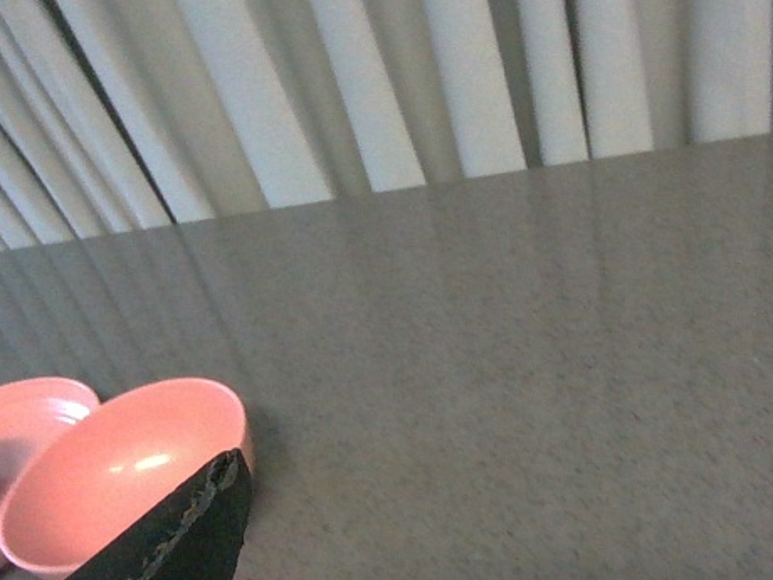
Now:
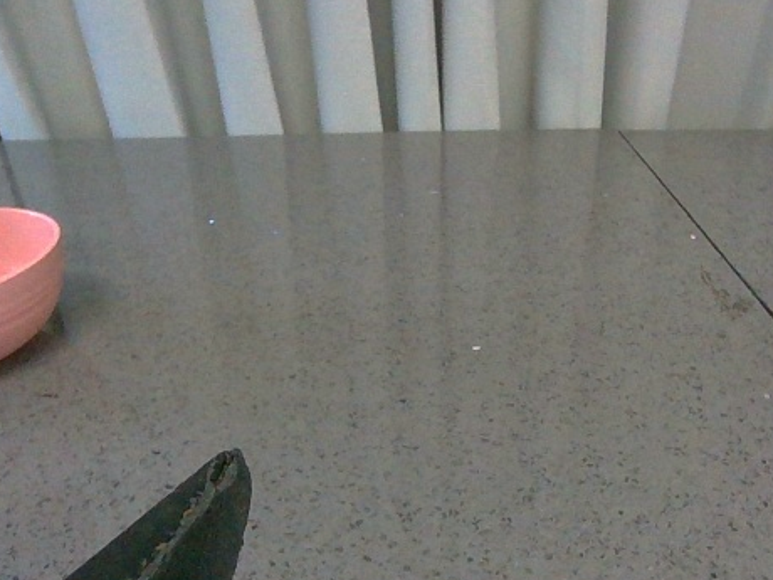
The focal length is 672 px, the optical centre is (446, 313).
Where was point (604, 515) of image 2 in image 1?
out of view
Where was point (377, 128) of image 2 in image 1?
[520, 166]
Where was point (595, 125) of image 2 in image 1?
[764, 130]
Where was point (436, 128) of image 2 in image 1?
[582, 158]
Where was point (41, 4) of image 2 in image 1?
[189, 93]
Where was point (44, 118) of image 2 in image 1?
[207, 195]
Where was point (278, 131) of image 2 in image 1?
[420, 182]
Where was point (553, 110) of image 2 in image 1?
[713, 121]
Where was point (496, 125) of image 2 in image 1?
[649, 145]
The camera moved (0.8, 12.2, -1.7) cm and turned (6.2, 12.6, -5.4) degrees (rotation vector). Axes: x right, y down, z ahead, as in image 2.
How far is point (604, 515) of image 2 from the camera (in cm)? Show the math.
Same point in image 1: out of view, so can't triangulate
Depth by eye ≈ 24.8 cm
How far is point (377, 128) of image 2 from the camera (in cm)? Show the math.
Same point in image 1: (520, 166)
Lens distortion: small
Corrected for the turn = (520, 166) rotated by (-6.2, -12.6, 5.4) degrees = (382, 242)
Parallax in y = 242 − 128 = 114 px
Pixels from centre = 242 − 313 = -71 px
Depth = (focal length × move down − pixels from centre × move ahead) ÷ parallax = (672 × 12.2 − (-71) × (-1.7)) ÷ 114 = (8198.4 − 120.7) ÷ 114 = 8077.7 ÷ 114 = 70.9 cm
